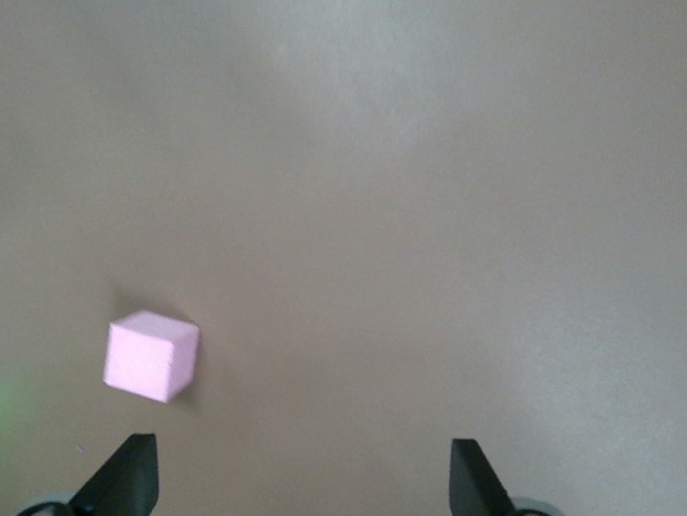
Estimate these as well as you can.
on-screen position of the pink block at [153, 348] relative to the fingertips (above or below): Above.
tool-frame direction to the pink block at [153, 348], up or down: Down.
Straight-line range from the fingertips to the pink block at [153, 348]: 329 mm.
